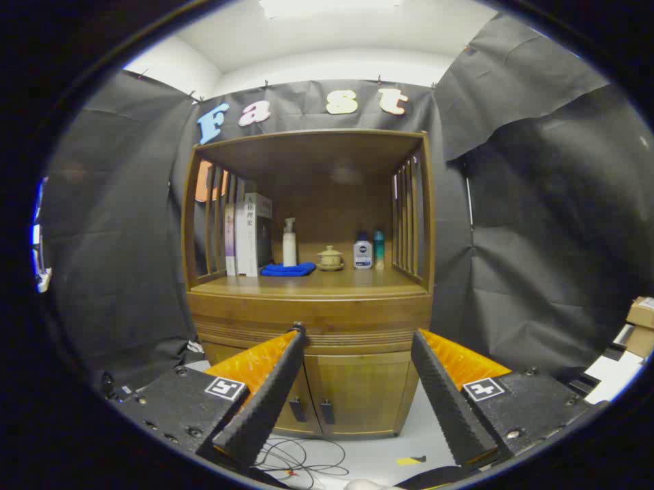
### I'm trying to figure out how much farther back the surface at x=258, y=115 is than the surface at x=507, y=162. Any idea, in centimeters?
45.4 cm

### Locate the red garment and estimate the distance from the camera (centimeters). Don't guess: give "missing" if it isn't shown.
missing

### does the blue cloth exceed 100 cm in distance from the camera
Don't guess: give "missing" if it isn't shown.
no

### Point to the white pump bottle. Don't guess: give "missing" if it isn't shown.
x=290, y=242

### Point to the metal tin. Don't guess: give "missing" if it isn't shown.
missing

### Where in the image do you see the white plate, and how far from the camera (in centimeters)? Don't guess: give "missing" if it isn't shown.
missing

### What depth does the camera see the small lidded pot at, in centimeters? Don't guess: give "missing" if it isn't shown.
69.1 cm

